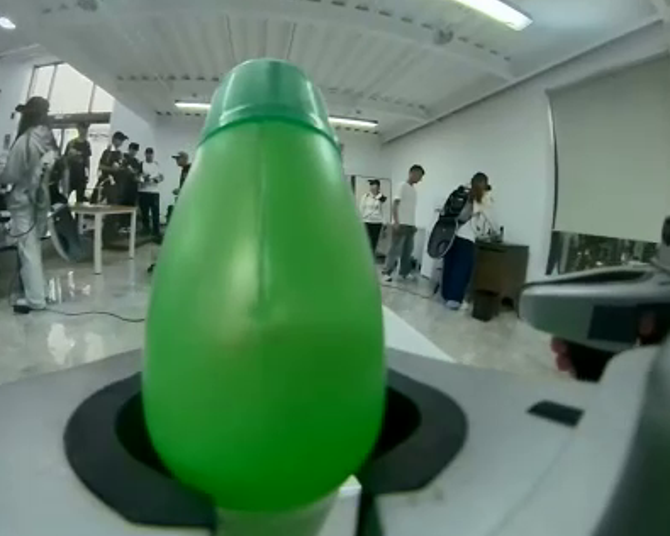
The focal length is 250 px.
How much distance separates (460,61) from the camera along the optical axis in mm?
2577

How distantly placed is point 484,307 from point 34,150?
436.8 cm

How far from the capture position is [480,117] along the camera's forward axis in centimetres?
343.8

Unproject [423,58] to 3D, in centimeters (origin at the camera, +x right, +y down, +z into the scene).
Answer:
(126.6, -248.5, 258.3)

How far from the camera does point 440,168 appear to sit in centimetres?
437.5

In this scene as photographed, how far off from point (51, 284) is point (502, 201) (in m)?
5.44

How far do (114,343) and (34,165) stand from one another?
1.38 m

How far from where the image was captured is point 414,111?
410.0cm

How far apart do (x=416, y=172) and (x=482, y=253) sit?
1.54m

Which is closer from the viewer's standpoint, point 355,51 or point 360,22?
point 360,22

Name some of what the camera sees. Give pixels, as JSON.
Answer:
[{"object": "cleaner bottle", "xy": [265, 318]}]

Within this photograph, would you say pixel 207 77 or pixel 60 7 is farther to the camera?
pixel 207 77

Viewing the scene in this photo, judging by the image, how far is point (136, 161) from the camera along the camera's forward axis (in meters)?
3.38

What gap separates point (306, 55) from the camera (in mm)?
2558

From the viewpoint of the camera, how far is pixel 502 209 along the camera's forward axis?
3384mm

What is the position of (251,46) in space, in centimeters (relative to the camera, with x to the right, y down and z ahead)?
(-87.0, -266.3, 225.5)

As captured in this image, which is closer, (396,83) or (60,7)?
(60,7)

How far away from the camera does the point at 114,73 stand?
88.15 inches
